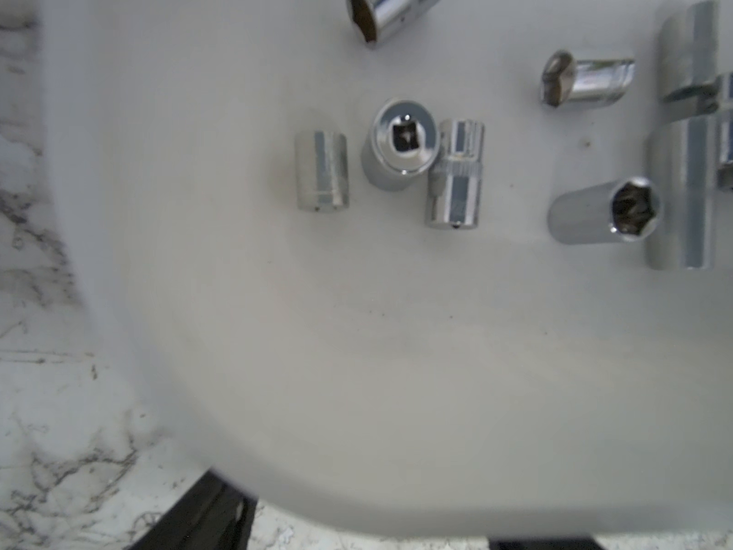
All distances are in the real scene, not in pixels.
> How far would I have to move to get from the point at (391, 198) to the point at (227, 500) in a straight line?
94 millimeters
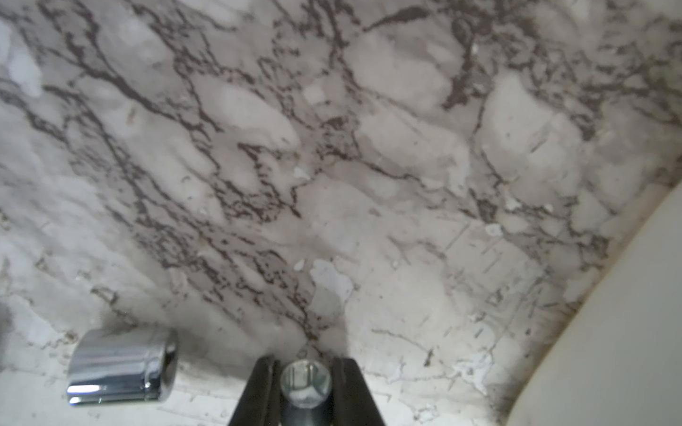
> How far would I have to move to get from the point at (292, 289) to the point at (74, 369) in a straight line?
55 millimeters
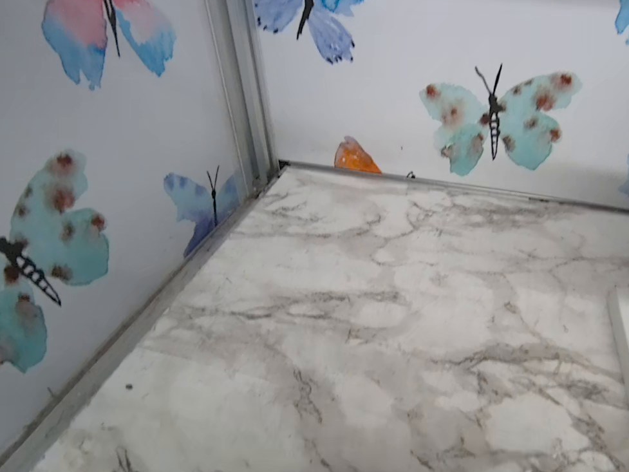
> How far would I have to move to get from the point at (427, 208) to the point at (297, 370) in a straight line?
217 millimeters
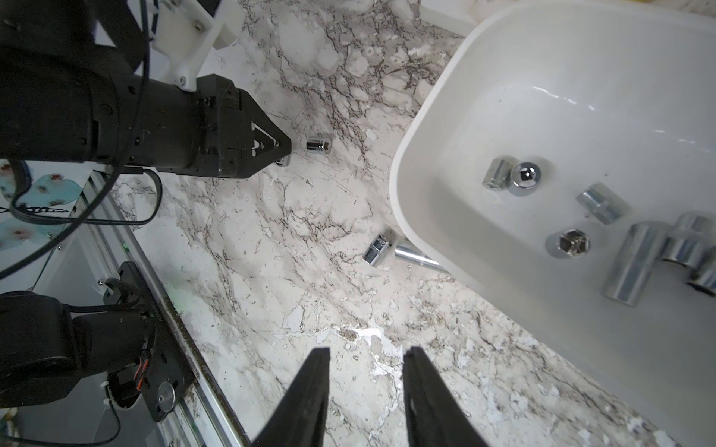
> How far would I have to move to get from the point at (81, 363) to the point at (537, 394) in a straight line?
415 millimeters
